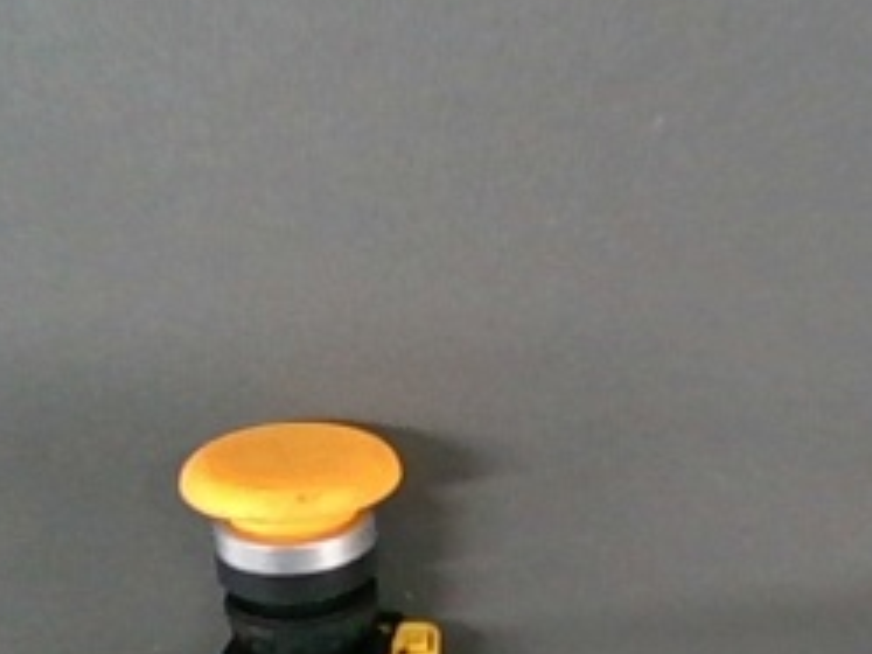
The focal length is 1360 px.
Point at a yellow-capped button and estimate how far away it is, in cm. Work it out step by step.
Location: (281, 484)
Edge pixels: (180, 484), (397, 484)
Size in pixels = 397 - 180 = 217 px
Actual size ≈ 3.9 cm
Distance = focal length * actual size / size in pixels = 1360 * 3.9 / 217 = 24.4 cm
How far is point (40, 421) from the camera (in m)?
0.269
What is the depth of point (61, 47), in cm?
24.3
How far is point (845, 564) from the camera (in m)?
0.265
